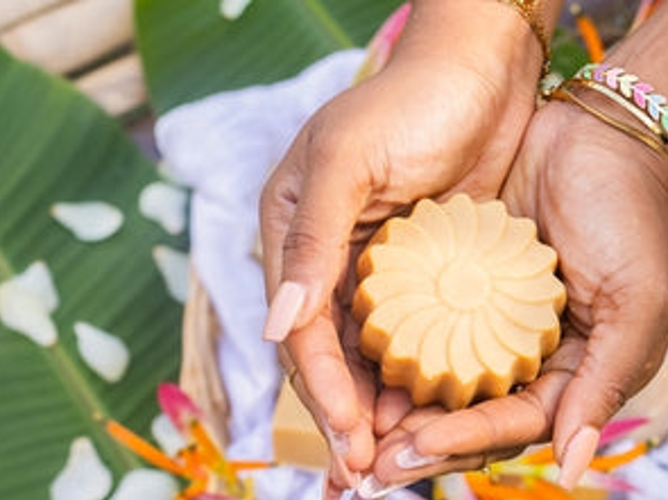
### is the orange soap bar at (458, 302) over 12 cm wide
No

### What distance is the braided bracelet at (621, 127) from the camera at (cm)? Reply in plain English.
Roughly 69.3 cm.

